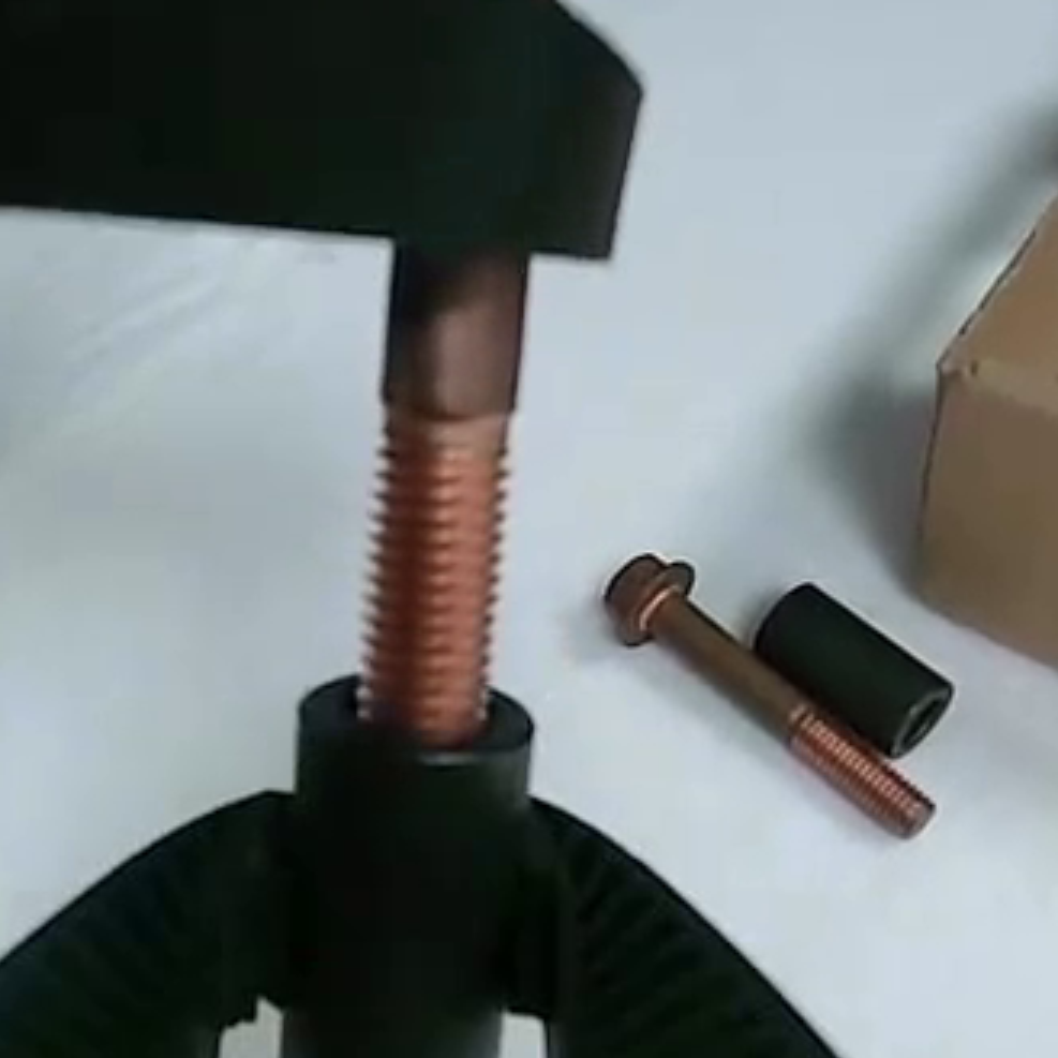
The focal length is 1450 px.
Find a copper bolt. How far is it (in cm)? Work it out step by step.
Pixel: (654, 593)
Edge pixels: (621, 571), (882, 824)
Apparent span = √((882 - 621)² + (824 - 571)²) = 363 px
Real span ≈ 7.0 cm
Depth = focal length × real span / apparent span = 1450 × 7.0 / 363 = 28.0 cm
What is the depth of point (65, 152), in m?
0.074
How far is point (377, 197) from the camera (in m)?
0.088
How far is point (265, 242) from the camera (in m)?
0.394
